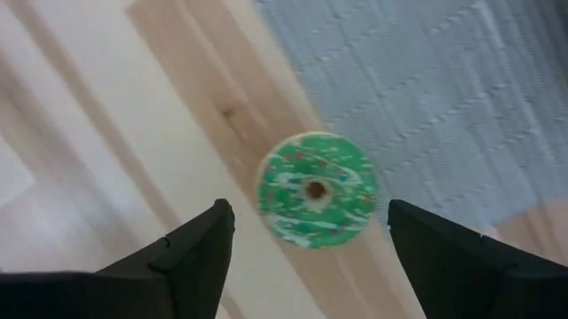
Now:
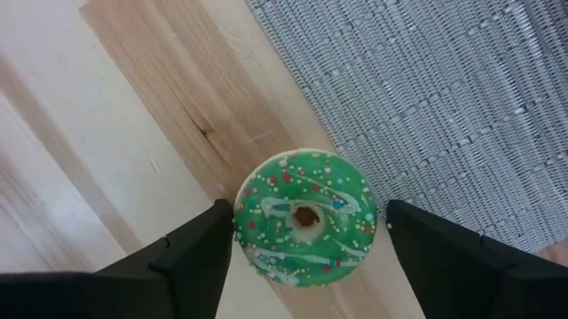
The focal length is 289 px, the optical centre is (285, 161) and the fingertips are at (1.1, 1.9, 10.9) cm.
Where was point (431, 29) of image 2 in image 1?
[407, 21]
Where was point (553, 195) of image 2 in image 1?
[513, 170]
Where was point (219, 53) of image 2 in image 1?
[239, 46]
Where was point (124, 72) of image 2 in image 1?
[161, 63]
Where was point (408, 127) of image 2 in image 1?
[387, 107]
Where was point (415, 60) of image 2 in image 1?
[393, 48]
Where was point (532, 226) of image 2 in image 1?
[495, 198]
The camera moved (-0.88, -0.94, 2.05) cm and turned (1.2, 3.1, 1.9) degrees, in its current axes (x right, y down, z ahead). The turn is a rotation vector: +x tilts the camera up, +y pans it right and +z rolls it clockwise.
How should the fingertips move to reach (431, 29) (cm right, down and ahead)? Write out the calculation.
Same point in image 1: (407, 21)
Lens distortion: small
Corrected for the turn = (407, 21) rotated by (-1.2, -3.1, -1.9) degrees = (383, 28)
Shift in x = 383 - 431 = -48 px
Pixels from centre = 383 - 285 = 98 px
Depth = (focal length * move right - pixels from centre * move ahead) / shift = (289 * (-0.88) - 98 * 2.05) / (-48) = (-254.32 - 200.9) / (-48) = -455.22 / (-48) = 9.5 cm
Right of the camera = (x - centre x) * depth / focal length = (431 - 285) * 9.5 / 289 = 4.8 cm
Down from the camera = (y - centre y) * depth / focal length = (29 - 161) * 9.5 / 289 = -4.3 cm
From the fingertips = (right, down, depth) - fingertips = (4.8, -4.3, 9.5) - (1.1, 1.9, 10.9) = (3.7, -6.2, -1.4) cm
Between the fingers? no
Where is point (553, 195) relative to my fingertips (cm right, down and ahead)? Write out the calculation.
Same point in image 1: (513, 170)
Lens distortion: small
Corrected for the turn = (513, 170) rotated by (-1.2, -3.1, -1.9) degrees = (489, 169)
Shift in x = 489 - 553 = -64 px
Pixels from centre = 489 - 285 = 204 px
Depth = (focal length * move right - pixels from centre * move ahead) / shift = (289 * (-0.88) - 204 * 2.05) / (-64) = (-254.32 - 418.2) / (-64) = -672.52 / (-64) = 10.5 cm
Right of the camera ~ 9.9 cm
Down from the camera ~ 1.3 cm
From the fingertips = (right, down, depth) - fingertips = (9.9, 1.3, 10.5) - (1.1, 1.9, 10.9) = (8.8, -0.6, -0.4) cm
Between the fingers? no
